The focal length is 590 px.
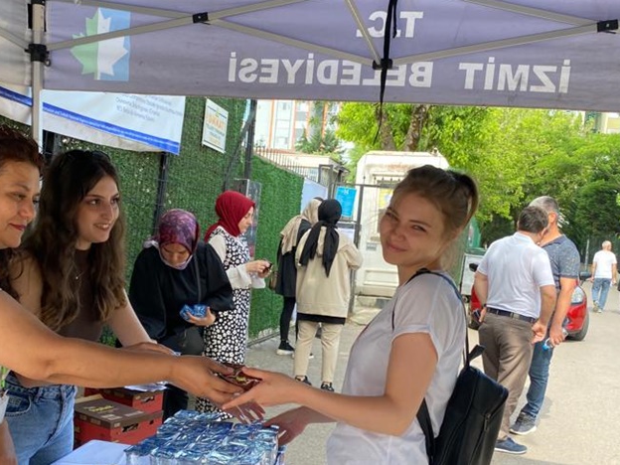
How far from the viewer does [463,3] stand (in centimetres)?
269

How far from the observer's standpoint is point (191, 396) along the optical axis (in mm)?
4879

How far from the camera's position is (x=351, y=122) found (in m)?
17.4

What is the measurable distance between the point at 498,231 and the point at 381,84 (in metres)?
44.2

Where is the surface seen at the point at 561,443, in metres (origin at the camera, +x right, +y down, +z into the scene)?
(2.27, 1.91, 5.52)

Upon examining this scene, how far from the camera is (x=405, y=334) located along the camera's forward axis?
1.56 metres

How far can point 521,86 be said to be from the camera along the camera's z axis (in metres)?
2.79

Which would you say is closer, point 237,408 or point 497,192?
point 237,408

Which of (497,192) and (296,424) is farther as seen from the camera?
(497,192)

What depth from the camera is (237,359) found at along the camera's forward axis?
16.2 feet

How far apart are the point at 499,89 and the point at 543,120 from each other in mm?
34963

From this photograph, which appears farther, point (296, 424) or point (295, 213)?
point (295, 213)

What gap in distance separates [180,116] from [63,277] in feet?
13.1

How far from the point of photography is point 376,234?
41.3 ft

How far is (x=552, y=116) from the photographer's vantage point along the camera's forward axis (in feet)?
137

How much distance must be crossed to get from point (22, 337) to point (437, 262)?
1.15 meters

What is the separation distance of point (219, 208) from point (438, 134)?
1295 cm

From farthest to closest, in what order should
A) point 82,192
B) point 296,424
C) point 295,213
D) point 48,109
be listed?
point 295,213 → point 48,109 → point 82,192 → point 296,424

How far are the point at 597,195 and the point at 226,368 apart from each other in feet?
146

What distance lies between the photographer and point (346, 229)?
1092 cm

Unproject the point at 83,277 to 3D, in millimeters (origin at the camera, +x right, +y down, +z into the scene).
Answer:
(-893, 178, 2298)

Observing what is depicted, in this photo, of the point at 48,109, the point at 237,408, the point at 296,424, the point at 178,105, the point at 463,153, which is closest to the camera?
the point at 237,408

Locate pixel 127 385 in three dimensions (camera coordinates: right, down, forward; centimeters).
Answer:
(-44, 37, 140)
